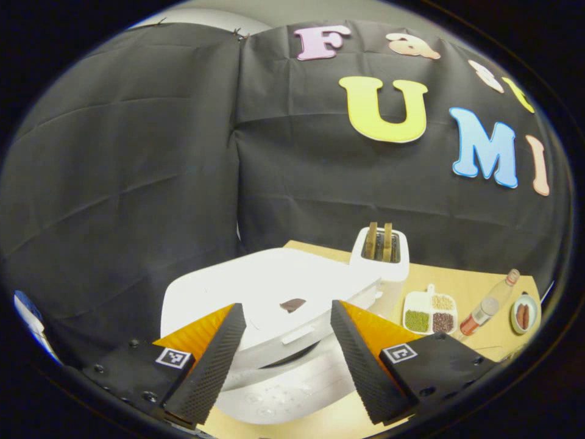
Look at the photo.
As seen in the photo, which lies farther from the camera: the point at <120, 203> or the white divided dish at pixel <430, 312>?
The point at <120, 203>

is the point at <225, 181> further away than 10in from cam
Yes

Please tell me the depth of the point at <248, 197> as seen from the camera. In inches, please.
Around 35.9in

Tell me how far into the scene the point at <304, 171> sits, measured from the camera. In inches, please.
Around 29.3in

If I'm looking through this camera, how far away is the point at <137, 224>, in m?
Around 0.552m

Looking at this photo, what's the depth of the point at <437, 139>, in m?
Around 0.475m

